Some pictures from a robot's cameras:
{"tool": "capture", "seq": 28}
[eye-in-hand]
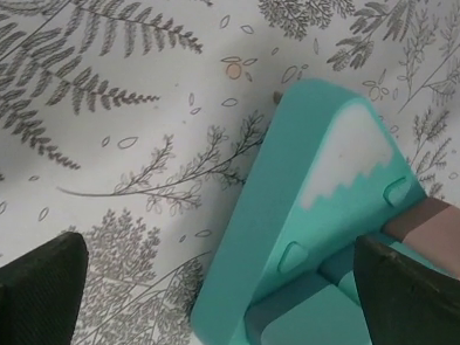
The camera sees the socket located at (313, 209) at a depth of 0.192 metres.
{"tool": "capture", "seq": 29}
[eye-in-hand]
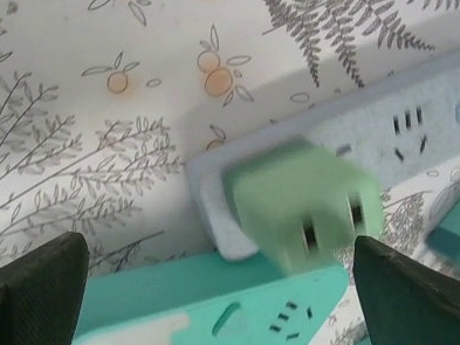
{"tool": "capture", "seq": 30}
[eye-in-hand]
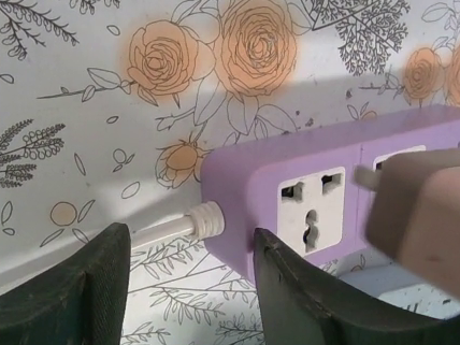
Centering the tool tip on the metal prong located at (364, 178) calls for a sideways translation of 0.067 metres to the right.
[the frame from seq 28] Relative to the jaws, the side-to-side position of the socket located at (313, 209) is 0.040 metres to the right.
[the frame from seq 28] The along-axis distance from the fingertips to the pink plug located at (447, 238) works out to 0.038 metres.
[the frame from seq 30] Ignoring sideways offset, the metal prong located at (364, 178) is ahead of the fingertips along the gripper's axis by 0.023 metres.
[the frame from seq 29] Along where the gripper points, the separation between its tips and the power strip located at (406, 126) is 0.071 metres.
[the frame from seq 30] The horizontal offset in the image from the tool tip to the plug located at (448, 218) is 0.054 metres to the right.
